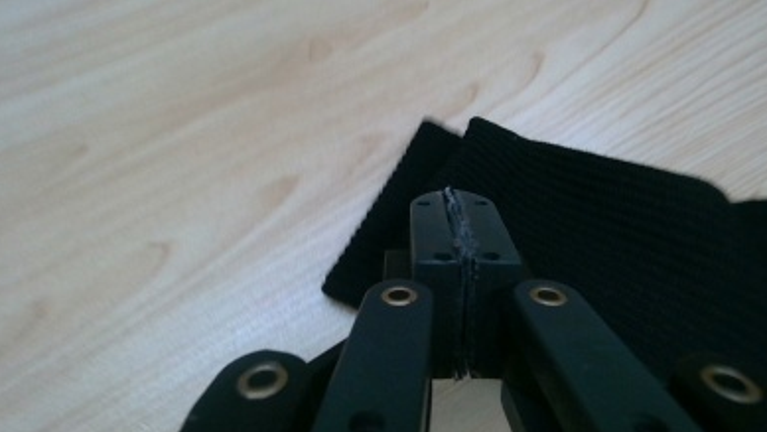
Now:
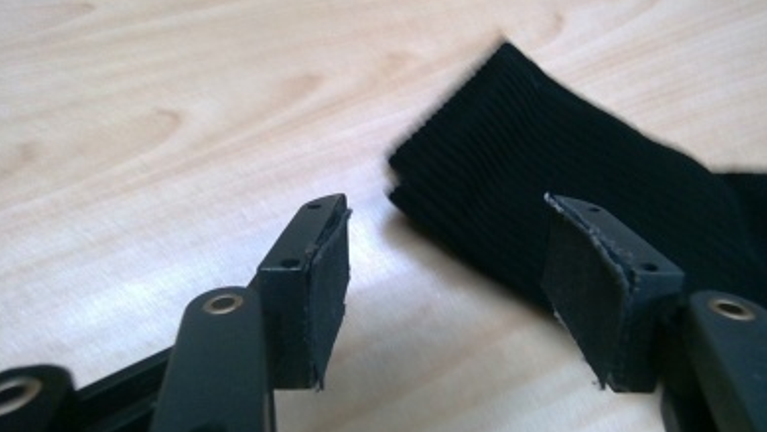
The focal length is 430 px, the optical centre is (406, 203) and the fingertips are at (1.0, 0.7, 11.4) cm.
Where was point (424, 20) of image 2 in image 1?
[395, 91]
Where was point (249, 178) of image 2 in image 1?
[235, 300]
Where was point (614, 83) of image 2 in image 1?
[605, 117]
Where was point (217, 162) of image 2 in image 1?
[204, 289]
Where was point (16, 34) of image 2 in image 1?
[26, 191]
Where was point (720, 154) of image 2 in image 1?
[737, 179]
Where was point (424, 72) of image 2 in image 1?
[399, 149]
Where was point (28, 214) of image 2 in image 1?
[45, 372]
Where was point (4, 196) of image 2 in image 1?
[24, 358]
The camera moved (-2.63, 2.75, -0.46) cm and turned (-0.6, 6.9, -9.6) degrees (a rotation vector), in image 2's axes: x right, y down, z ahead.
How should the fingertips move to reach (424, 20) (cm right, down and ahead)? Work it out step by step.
Match in image 1: (395, 91)
Lens distortion: small
Corrected for the turn = (395, 91) rotated by (0.6, -6.9, 9.6) degrees = (362, 81)
Parallax in x = 362 - 424 = -62 px
Pixels from centre = 362 - 406 = -44 px
Depth = (focal length * move right - pixels from centre * move ahead) / parallax = (430 * (-2.63) - (-44) * (-0.46)) / (-62) = (-1130.9 - 20.24) / (-62) = -1151.14 / (-62) = 18.6 cm
Right of the camera = (x - centre x) * depth / focal length = (424 - 406) * 18.6 / 430 = 0.8 cm
Down from the camera = (y - centre y) * depth / focal length = (20 - 203) * 18.6 / 430 = -7.9 cm
From the fingertips = (right, down, depth) - fingertips = (0.8, -7.9, 18.6) - (1.0, 0.7, 11.4) = (-0.2, -8.6, 7.2) cm
Between the fingers? no
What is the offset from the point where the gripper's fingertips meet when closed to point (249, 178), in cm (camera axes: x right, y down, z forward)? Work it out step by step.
Match in image 1: (235, 300)
Lens distortion: small
Corrected for the turn = (235, 300) rotated by (0.6, -6.9, 9.6) degrees = (158, 265)
Parallax in x = 158 - 249 = -91 px
Pixels from centre = 158 - 406 = -248 px
Depth = (focal length * move right - pixels from centre * move ahead) / parallax = (430 * (-2.63) - (-248) * (-0.46)) / (-91) = (-1130.9 - 114.08) / (-91) = -1244.98 / (-91) = 13.7 cm
Right of the camera = (x - centre x) * depth / focal length = (249 - 406) * 13.7 / 430 = -5.0 cm
Down from the camera = (y - centre y) * depth / focal length = (178 - 203) * 13.7 / 430 = -0.8 cm
From the fingertips = (right, down, depth) - fingertips = (-5.0, -0.8, 13.7) - (1.0, 0.7, 11.4) = (-6.0, -1.5, 2.3) cm
Between the fingers? no
